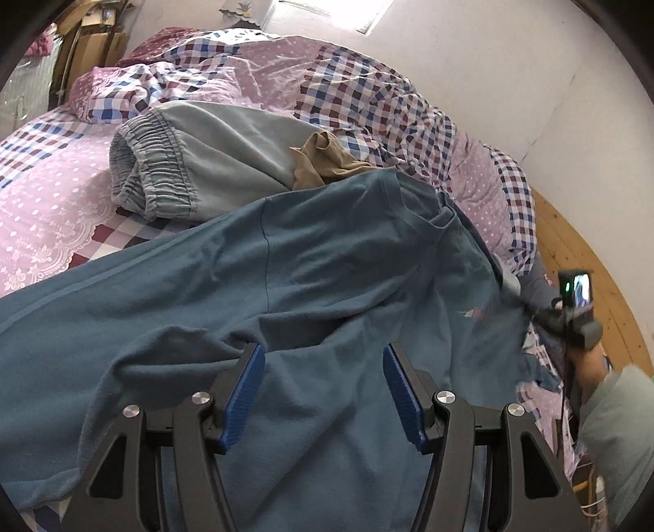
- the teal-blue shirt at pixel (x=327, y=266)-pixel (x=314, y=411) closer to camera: Pixel (x=314, y=411)
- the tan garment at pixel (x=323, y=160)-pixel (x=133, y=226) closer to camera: Pixel (x=133, y=226)
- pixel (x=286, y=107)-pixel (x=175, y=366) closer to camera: Pixel (x=175, y=366)
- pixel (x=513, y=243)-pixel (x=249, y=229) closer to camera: Pixel (x=249, y=229)
